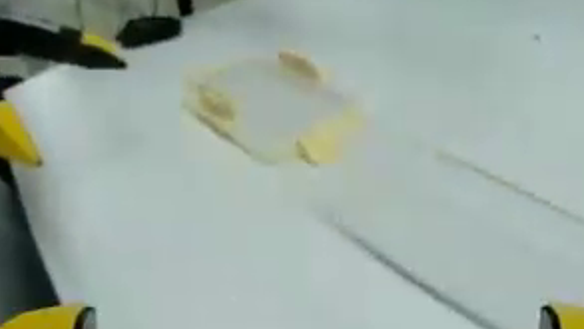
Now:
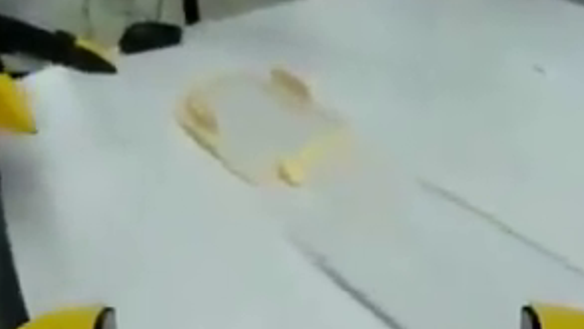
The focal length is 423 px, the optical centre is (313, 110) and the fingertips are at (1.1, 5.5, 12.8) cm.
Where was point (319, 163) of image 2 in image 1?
[337, 141]
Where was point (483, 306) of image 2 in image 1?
[510, 267]
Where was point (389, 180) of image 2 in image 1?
[406, 152]
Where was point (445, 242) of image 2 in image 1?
[467, 208]
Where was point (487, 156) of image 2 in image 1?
[496, 125]
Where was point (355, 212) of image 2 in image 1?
[377, 185]
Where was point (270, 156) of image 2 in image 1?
[288, 138]
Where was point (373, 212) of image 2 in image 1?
[394, 184]
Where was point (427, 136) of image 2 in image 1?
[436, 108]
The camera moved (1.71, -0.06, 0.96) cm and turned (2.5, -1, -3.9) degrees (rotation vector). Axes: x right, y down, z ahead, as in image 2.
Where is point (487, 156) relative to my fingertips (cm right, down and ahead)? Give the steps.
Match in image 1: (496, 125)
Lens distortion: too large to triangulate
Depth by eye ≈ 33.8 cm
Right of the camera ≈ 14.8 cm
Down from the camera ≈ 3.9 cm
From the fingertips = (right, down, depth) − fingertips = (14.8, 3.9, 33.8) − (1.1, 5.5, 12.8) = (13.7, -1.6, 21.0) cm
Would the fingertips close on that exact spot? no
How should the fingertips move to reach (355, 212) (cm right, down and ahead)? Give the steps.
Match in image 1: (377, 185)
Lens distortion: small
Without the rotation = (377, 185) rotated by (-2.5, 1, 3.9) degrees = (379, 209)
Parallax in x = 379 − 355 = 24 px
Pixels from centre = 379 − 313 = 66 px
Depth = (focal length × move right − pixels from centre × move ahead) / parallax = (423 × 1.71 − 66 × 0.96) / 24 = (723.33 − 63.36) / 24 = 659.97 / 24 = 27.5 cm
Right of the camera ≈ 2.8 cm
Down from the camera ≈ 6.8 cm
From the fingertips = (right, down, depth) − fingertips = (2.8, 6.8, 27.5) − (1.1, 5.5, 12.8) = (1.7, 1.3, 14.7) cm
Would the fingertips close on that exact spot? no
